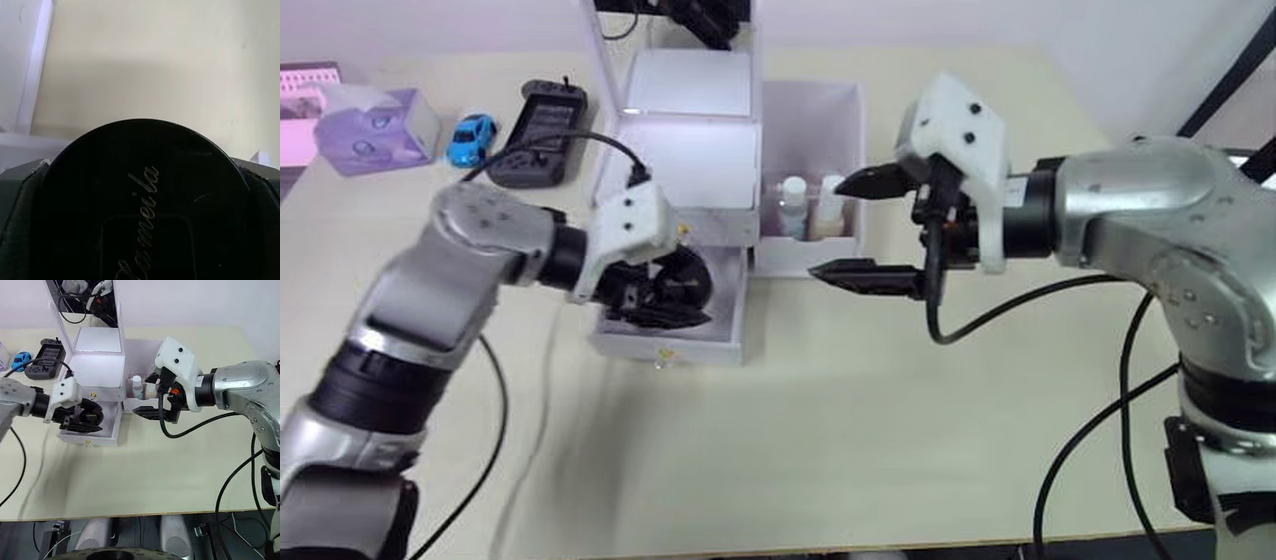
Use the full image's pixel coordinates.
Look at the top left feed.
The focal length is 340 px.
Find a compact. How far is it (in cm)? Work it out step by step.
Position in the image: (142, 233)
Endpoints: (31, 233), (257, 233)
Size in pixels = 257 - 31 = 226 px
True size ≈ 4.9 cm
Distance = focal length · true size / size in pixels = 340 · 4.9 / 226 = 7.4 cm
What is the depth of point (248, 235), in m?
0.07
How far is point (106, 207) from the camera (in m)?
0.07
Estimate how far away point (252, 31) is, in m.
0.21
